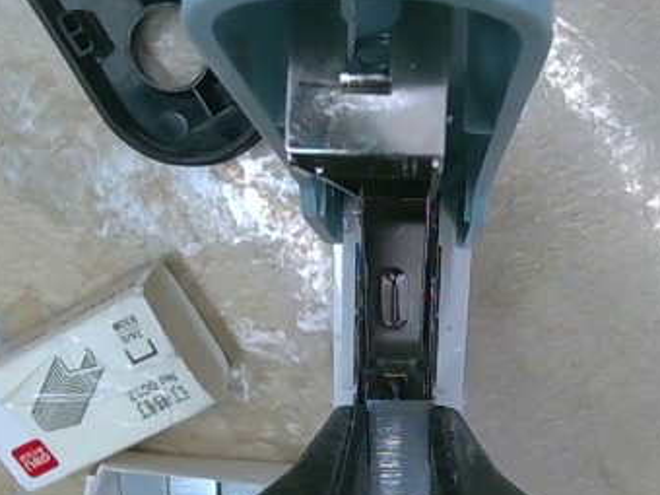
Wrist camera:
Which one is deeper in the image, the spot at x=377, y=396 or the spot at x=548, y=422?
The spot at x=548, y=422.
Can you estimate how far the spot at x=377, y=396 is from the spot at x=631, y=90? Say it as you would aloud.
Eighty-three millimetres.
Estimate depth: the spot at x=631, y=90. Say it as you would aloud.
One hundred fifty-eight millimetres.
How far off is the spot at x=26, y=350 from whoever took this picture? Say it as you would aloud.
One hundred seventy-three millimetres.
In three-dimensional space, how far apart are the spot at x=26, y=350 and the spot at x=583, y=105? Say it as you would aloud.
One hundred thirty-one millimetres.
